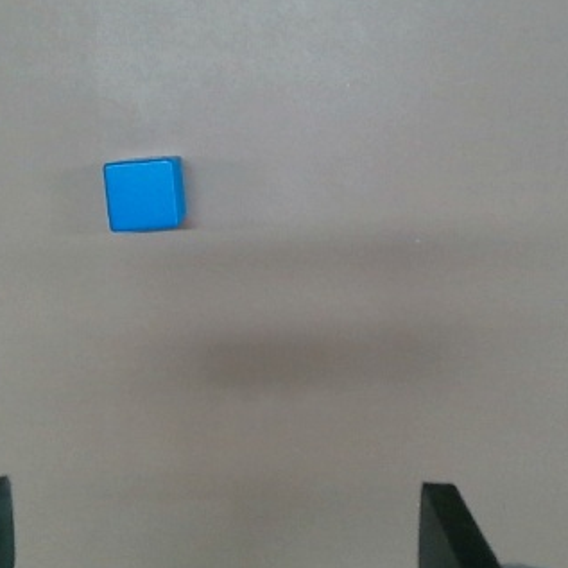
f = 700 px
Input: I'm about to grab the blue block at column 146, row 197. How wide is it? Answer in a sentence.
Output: In reality, the blue block at column 146, row 197 is 5.5 cm wide.
